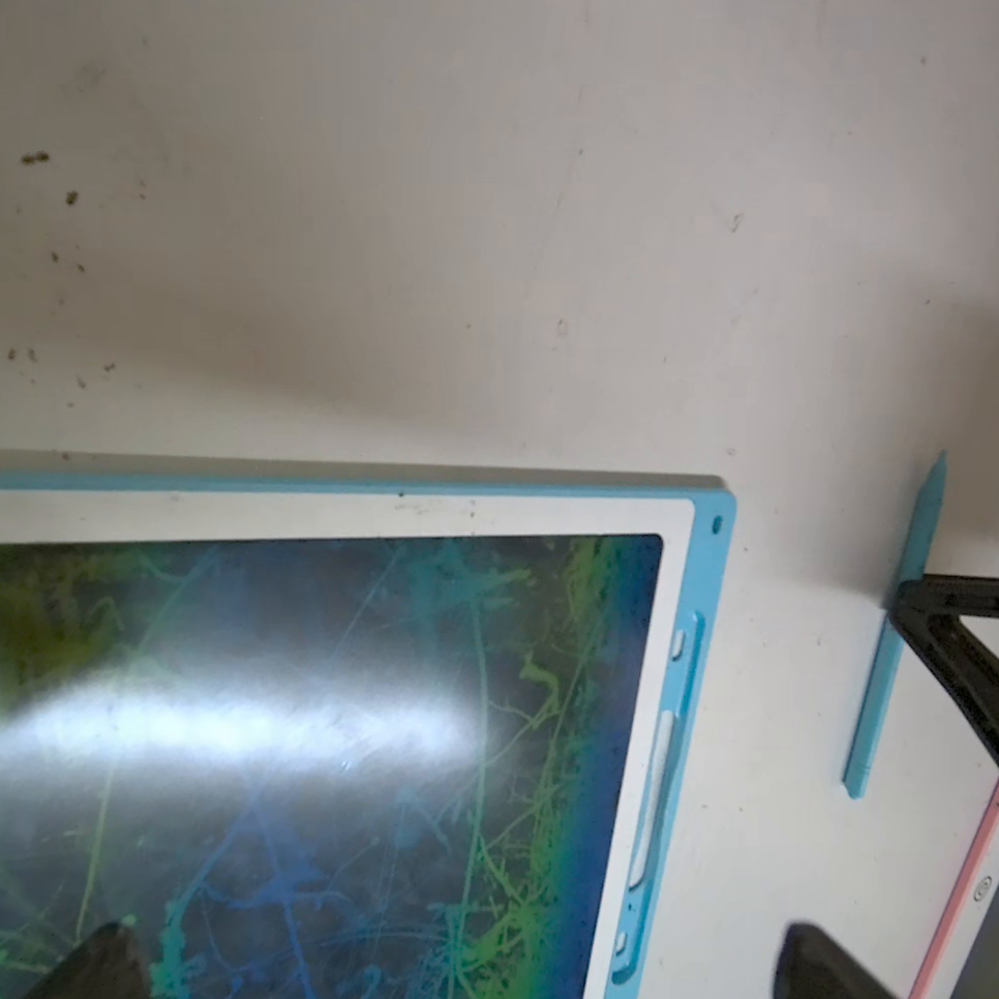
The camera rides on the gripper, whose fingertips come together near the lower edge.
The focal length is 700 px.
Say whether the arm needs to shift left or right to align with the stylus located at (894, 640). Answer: I'm going with right.
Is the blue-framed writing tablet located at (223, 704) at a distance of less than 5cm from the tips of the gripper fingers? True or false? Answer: False
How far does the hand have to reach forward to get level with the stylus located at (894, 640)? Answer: Looks like 5.7in.
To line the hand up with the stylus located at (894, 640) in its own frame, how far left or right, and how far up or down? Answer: It's 6.0in right and 1.7in down.
